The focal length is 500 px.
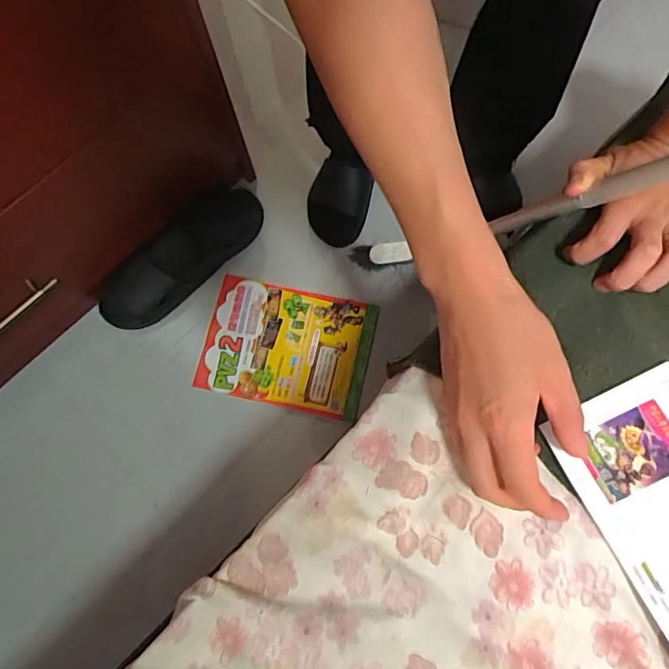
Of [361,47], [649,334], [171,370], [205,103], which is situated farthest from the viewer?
[171,370]

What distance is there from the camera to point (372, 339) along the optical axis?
848 millimetres

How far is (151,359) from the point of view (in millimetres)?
1018

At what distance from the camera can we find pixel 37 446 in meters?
0.914

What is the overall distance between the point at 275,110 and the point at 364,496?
0.739 m

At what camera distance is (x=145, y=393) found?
102.7cm

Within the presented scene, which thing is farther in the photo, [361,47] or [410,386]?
[410,386]

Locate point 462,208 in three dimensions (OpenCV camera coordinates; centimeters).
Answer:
(7.9, -7.8, 30.8)

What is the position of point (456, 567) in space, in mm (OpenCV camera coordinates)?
(84, 161, 343)

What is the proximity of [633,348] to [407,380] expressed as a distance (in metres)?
0.170

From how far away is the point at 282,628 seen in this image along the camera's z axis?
0.343 meters

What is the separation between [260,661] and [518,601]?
181 millimetres

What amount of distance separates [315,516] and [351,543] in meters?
0.034

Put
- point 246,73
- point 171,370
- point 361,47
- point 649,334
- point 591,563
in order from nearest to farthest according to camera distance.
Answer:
1. point 361,47
2. point 591,563
3. point 649,334
4. point 246,73
5. point 171,370

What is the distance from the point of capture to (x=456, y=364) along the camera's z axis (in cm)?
33.4

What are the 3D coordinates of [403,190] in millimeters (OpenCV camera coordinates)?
(44, -91, 312)

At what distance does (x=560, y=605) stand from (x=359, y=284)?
0.619m

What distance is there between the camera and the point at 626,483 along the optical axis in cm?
34.3

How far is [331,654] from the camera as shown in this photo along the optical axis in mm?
326

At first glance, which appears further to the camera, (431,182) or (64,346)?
(64,346)

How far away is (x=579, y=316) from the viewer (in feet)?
1.287

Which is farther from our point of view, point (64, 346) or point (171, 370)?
point (171, 370)

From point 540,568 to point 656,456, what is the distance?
4.47 inches
